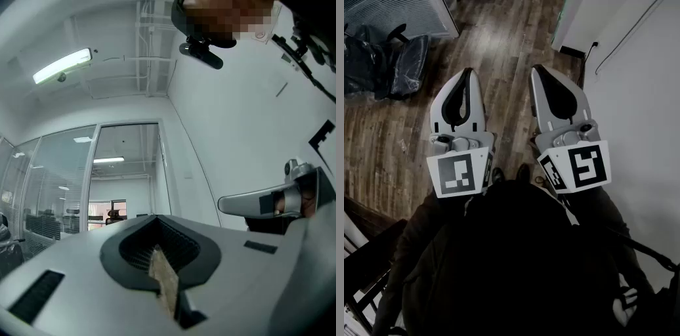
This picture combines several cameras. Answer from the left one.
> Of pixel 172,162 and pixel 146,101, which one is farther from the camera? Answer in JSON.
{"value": "pixel 146,101"}
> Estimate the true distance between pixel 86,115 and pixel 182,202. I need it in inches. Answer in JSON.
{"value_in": 81.7}
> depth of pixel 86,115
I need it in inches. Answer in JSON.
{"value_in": 51.2}
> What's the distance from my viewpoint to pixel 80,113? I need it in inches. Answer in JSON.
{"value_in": 50.9}
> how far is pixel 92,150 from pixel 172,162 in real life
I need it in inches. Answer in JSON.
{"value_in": 42.9}
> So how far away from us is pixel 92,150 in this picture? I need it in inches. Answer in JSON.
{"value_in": 43.1}
